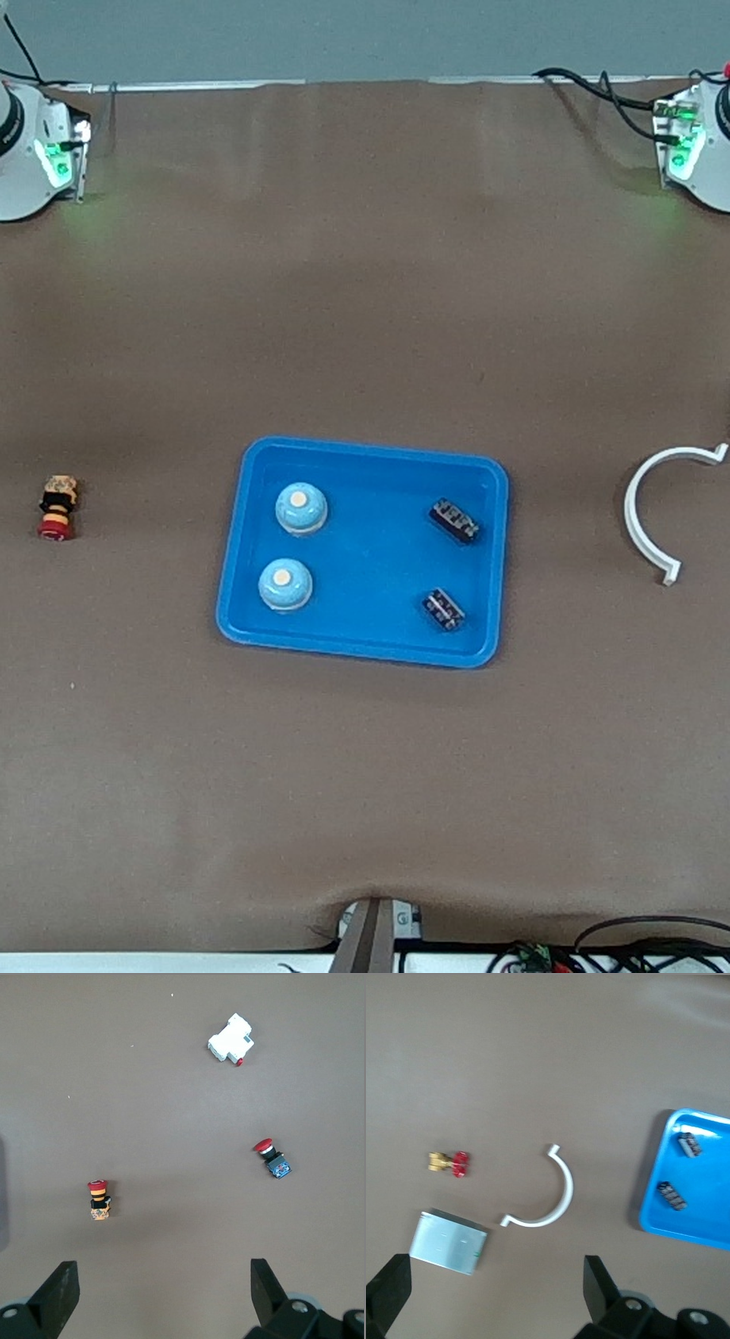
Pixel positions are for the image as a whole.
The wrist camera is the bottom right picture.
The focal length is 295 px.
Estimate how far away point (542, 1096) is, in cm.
59.1
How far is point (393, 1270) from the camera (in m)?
0.131
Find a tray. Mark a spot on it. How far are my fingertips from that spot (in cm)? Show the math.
Where the fingertips would meet: pixel (497, 1271), depth ~ 16.4 cm
Tray: pixel (717, 1175), depth ~ 62.4 cm
Forward = object depth - fingertip depth = 62.4 - 16.4 = 46.0 cm
Right of the fingertips ~ 44.3 cm
Down from the fingertips ~ -3.1 cm
Straight-line distance = sqrt(forward**2 + right**2 + down**2) = sqrt(46.0**2 + 44.3**2 + (-3.1)**2) = 63.9 cm
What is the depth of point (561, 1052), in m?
0.582
